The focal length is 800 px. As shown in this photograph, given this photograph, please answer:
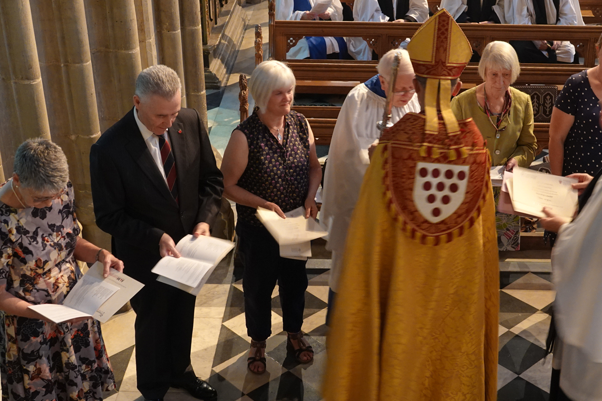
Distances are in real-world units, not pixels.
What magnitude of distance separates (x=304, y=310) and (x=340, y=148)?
1.36m

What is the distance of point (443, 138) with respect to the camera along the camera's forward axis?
3.11 m

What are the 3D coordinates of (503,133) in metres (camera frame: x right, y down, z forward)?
(1.10, -0.36, 4.27)

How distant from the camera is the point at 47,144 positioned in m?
2.89

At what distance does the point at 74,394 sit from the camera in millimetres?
3326

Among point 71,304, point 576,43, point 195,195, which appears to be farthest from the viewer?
point 576,43

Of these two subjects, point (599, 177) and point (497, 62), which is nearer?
point (599, 177)

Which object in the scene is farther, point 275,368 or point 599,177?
point 275,368

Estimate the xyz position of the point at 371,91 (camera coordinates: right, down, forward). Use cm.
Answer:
(34, -52, 385)

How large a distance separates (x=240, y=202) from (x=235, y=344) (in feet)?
3.57

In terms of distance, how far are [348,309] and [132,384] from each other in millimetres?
1479

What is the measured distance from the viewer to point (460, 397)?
3581 millimetres

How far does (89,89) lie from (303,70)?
1.95 meters

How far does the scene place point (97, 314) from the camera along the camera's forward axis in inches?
121

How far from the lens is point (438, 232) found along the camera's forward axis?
10.6 feet

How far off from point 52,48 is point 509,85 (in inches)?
95.8

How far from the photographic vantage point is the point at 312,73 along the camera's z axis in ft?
19.5

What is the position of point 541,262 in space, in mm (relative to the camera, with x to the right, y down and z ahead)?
(1629, 420, 5298)

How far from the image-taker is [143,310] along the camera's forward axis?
3.79 meters

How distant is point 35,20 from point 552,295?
11.2ft

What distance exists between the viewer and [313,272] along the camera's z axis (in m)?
5.24

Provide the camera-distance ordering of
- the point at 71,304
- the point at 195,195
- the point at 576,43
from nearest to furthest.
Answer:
the point at 71,304
the point at 195,195
the point at 576,43
